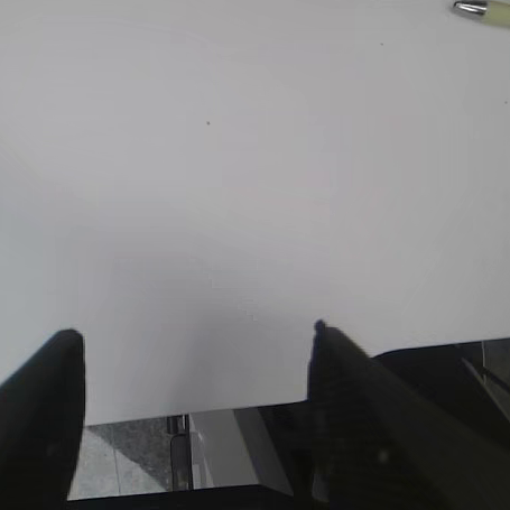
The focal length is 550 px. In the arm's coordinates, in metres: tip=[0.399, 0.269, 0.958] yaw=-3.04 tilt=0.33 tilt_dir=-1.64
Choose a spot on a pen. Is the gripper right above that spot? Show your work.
Pen: pixel (498, 14)
Spot straight below the gripper: (171, 262)
Gap right in the image ~ 0.183 m
Gap up in the image ~ 0.142 m
Image right, in the arm's axes = (cos(yaw), sin(yaw)) = (cos(-3.04), sin(-3.04)) = (-0.995, -0.101)
Image up, in the arm's axes = (-sin(yaw), cos(yaw)) = (0.101, -0.995)
Move = gap right * image right + gap up * image up = 0.183 * (-0.995, -0.101) + 0.142 * (0.101, -0.995) = (-0.168, -0.160) m
Target = tip + move = (0.399, 0.269) + (-0.168, -0.160) = (0.231, 0.109) m
Distance to move = sqrt((-0.168)**2 + (-0.160)**2) = 0.232 m
Lined up (within 0.02 m)? 0.232 >= 0.02, so no
